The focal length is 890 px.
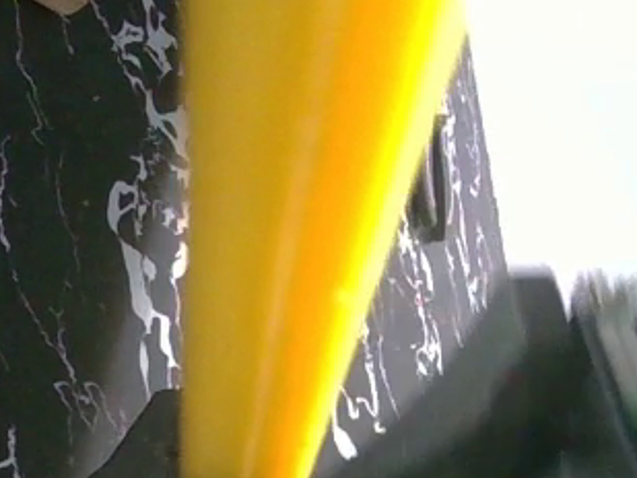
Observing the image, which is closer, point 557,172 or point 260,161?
point 260,161

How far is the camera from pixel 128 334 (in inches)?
11.30

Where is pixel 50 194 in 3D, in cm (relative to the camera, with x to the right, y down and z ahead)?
(-8.1, -1.3, 26.5)

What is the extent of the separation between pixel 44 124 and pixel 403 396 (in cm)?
29.5

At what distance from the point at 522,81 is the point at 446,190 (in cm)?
25.8

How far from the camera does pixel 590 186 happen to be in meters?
0.813

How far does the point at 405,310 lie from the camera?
53.0cm

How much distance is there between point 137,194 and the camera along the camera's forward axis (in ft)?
1.005

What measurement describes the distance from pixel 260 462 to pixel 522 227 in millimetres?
794

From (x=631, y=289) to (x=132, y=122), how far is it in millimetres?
185

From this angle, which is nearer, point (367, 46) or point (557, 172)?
point (367, 46)

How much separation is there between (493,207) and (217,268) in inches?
29.46

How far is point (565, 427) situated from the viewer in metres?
0.199

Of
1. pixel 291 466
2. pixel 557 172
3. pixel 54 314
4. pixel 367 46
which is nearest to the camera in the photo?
pixel 367 46

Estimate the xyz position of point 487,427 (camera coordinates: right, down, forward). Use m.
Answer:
(0.038, 0.044, 0.208)

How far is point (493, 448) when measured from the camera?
20.8 centimetres

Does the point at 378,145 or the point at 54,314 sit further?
the point at 54,314

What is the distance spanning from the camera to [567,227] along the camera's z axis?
0.818 meters

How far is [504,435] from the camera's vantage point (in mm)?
207

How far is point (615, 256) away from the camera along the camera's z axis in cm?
79.7

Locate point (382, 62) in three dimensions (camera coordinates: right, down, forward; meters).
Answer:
(0.003, -0.008, 0.040)

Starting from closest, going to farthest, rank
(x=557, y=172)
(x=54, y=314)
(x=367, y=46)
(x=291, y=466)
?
(x=367, y=46), (x=291, y=466), (x=54, y=314), (x=557, y=172)

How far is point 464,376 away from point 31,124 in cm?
14.7
